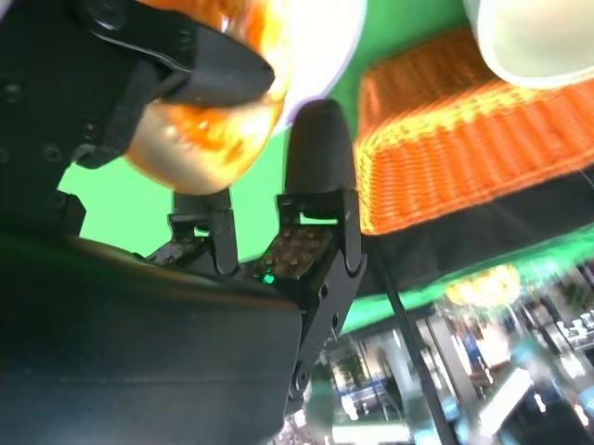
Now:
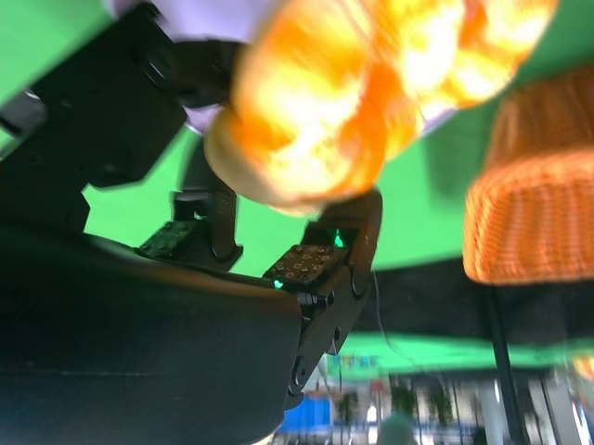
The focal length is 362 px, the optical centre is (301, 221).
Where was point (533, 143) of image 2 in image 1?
[392, 108]
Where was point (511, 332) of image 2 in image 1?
[399, 280]
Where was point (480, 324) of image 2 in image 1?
[374, 280]
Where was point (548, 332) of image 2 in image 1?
[425, 273]
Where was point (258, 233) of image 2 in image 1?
[159, 235]
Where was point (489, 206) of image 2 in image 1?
[369, 164]
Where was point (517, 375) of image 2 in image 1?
[409, 318]
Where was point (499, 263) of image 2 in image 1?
[383, 216]
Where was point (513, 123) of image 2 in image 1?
[374, 95]
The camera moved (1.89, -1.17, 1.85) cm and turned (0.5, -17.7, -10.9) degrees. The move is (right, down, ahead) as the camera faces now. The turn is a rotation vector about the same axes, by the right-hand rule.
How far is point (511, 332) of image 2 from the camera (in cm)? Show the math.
In image 1: (399, 280)
Lens distortion: small
Corrected for the turn = (399, 280) rotated by (-0.5, 17.7, 10.9) degrees = (518, 324)
Shift in y = 324 − 332 = -8 px, too small to triangulate
Estimated depth ≈ 68.7 cm
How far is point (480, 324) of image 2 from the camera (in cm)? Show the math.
In image 1: (374, 280)
Lens distortion: small
Corrected for the turn = (374, 280) rotated by (-0.5, 17.7, 10.9) degrees = (487, 316)
Shift in y = 316 − 324 = -8 px, too small to triangulate
Estimated depth ≈ 71.2 cm
